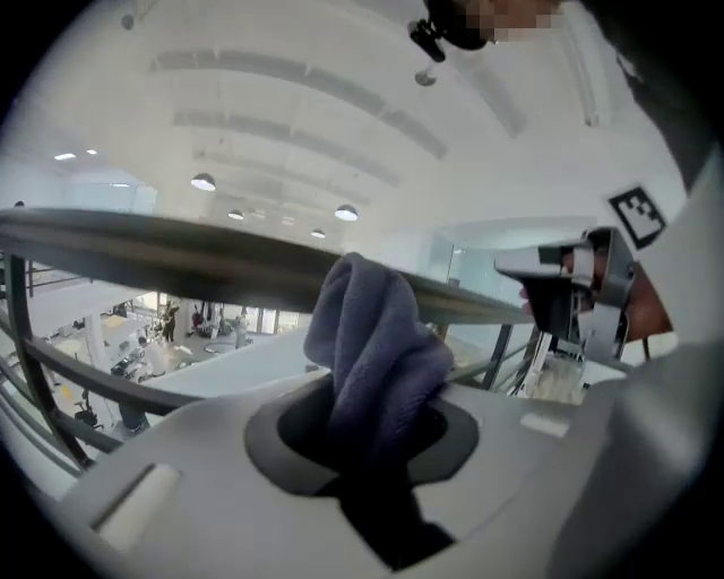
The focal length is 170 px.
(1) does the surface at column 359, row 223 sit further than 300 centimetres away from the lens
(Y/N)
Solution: Y
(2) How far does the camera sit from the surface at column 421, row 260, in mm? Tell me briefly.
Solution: From the lens, the surface at column 421, row 260 is about 3003 millimetres away.
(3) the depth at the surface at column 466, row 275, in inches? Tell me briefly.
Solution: The surface at column 466, row 275 appears at a camera distance of 141.6 inches.
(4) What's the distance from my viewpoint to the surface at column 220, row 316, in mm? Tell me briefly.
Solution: Looking through the camera, the surface at column 220, row 316 is about 5047 millimetres away.
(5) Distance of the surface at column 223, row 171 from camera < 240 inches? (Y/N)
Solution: Y
